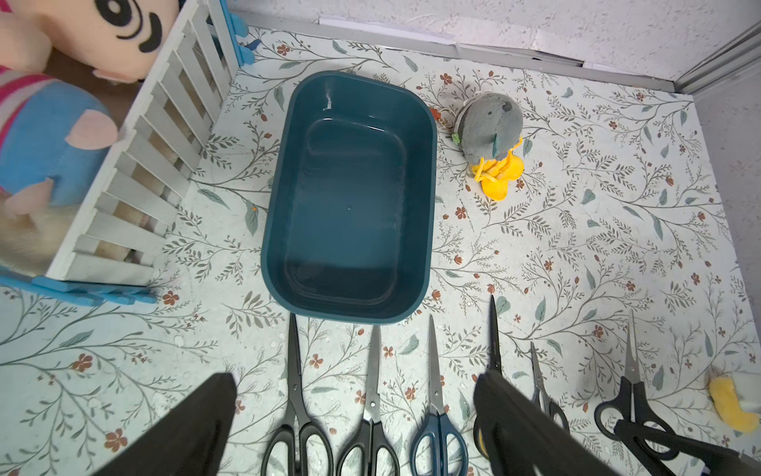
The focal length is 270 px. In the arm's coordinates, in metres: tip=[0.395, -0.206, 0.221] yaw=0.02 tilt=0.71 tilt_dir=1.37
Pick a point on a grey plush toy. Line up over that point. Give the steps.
Grey plush toy: at (490, 118)
Going straight down, the gripper lands at: (332, 326)
Gap right in the image ~ 0.172 m
Gap up in the image ~ 0.220 m
Image right, in the arm's axes = (cos(yaw), sin(yaw)) = (cos(0.02), sin(0.02)) = (1.000, 0.020)
Image up, in the arm's axes = (-sin(yaw), cos(yaw)) = (-0.020, 1.000)
Move = gap right * image right + gap up * image up = 0.172 * (1.000, 0.020) + 0.220 * (-0.020, 1.000) = (0.168, 0.223) m
New position = tip + move = (0.395, -0.206) + (0.168, 0.223) = (0.563, 0.017) m
Length of the move = sqrt(0.168**2 + 0.223**2) = 0.279 m
Lined up already (within 0.02 m)? 0.279 >= 0.02, so no
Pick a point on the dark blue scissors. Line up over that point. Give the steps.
Dark blue scissors: at (437, 428)
Going straight down, the gripper lands at: (332, 326)
Gap right in the image ~ 0.118 m
Gap up in the image ~ -0.103 m
Image right, in the arm's axes = (cos(yaw), sin(yaw)) = (cos(0.02), sin(0.02)) = (1.000, 0.020)
Image up, in the arm's axes = (-sin(yaw), cos(yaw)) = (-0.020, 1.000)
Move = gap right * image right + gap up * image up = 0.118 * (1.000, 0.020) + (-0.103) * (-0.020, 1.000) = (0.120, -0.101) m
New position = tip + move = (0.395, -0.206) + (0.120, -0.101) = (0.515, -0.307) m
Length of the move = sqrt(0.120**2 + (-0.101)**2) = 0.157 m
Lined up already (within 0.02 m)? 0.157 >= 0.02, so no
